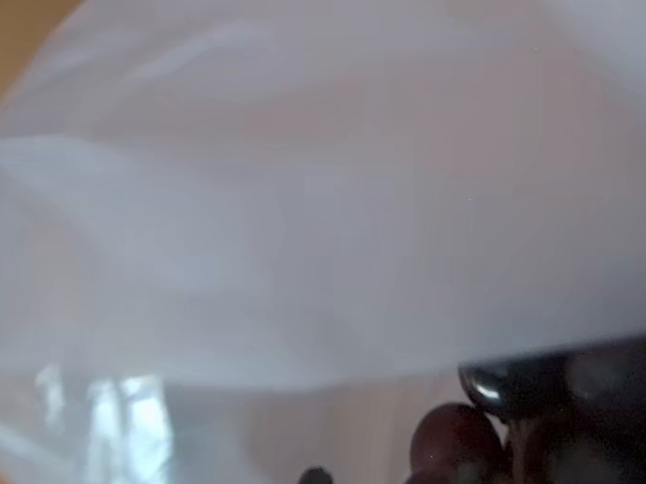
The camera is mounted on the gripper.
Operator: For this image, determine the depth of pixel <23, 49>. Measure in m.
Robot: Roughly 0.477 m
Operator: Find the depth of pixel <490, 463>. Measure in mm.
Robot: Roughly 100 mm
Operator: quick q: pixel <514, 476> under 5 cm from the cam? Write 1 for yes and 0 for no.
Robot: 0
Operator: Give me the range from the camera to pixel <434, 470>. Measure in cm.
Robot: Roughly 10.2 cm
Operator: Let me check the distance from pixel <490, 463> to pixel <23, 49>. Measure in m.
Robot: Roughly 0.477 m
